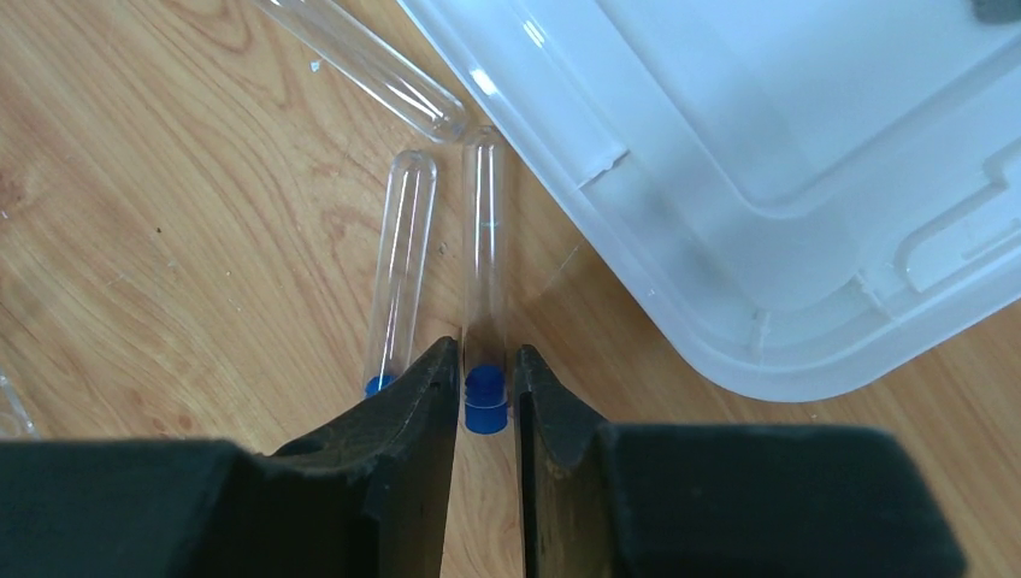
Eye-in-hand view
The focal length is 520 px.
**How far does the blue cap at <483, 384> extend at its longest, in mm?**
21 mm.

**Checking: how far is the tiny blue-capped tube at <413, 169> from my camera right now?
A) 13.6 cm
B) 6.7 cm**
A

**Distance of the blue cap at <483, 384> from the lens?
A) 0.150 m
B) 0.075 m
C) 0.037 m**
A

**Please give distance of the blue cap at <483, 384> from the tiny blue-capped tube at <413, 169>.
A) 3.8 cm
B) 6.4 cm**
B

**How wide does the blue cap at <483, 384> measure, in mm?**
11 mm.

